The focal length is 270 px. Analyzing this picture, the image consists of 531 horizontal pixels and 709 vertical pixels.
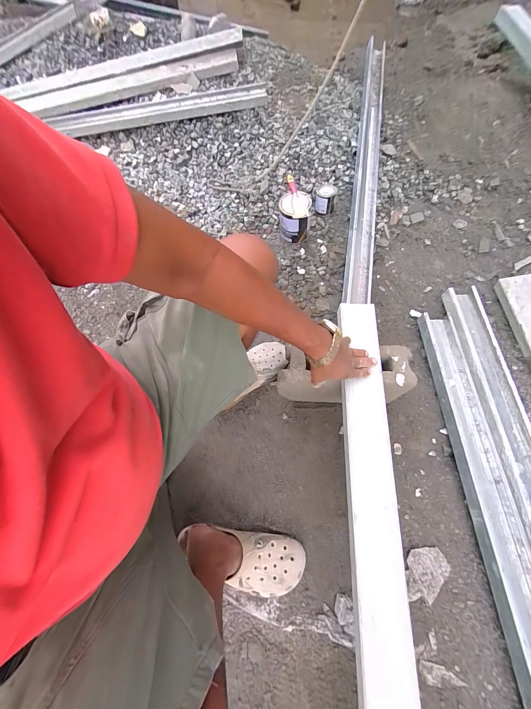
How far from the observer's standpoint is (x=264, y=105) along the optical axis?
123.6 cm

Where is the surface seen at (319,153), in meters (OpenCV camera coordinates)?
(0.222, -0.830, 1.118)

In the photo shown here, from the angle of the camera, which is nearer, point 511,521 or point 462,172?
point 511,521

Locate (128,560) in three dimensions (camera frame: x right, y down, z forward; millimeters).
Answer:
(-179, 270, 356)

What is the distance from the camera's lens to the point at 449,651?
0.550 m

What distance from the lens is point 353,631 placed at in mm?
559

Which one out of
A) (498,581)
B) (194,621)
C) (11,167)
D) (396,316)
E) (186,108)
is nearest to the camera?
(11,167)

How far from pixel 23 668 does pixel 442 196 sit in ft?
4.892

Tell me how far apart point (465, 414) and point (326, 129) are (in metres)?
1.243

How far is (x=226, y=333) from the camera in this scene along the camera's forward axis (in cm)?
43.5

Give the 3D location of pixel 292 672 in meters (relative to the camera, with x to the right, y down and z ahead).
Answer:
(0.054, 0.644, 0.550)

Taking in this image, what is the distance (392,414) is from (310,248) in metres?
0.625

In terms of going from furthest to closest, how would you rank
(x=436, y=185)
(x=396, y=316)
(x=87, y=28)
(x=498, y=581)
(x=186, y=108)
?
(x=87, y=28) > (x=186, y=108) > (x=436, y=185) > (x=396, y=316) > (x=498, y=581)

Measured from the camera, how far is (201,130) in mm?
1295

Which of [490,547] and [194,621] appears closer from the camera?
[194,621]

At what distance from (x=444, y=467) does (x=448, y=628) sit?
315 millimetres

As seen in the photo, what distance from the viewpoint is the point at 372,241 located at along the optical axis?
36.69 inches

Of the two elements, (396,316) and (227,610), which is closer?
(227,610)

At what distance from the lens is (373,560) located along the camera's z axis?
44.0cm

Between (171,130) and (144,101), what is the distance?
0.204 m

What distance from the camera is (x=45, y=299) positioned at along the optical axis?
0.174m

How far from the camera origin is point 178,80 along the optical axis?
134.0 cm

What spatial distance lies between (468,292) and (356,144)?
800 mm
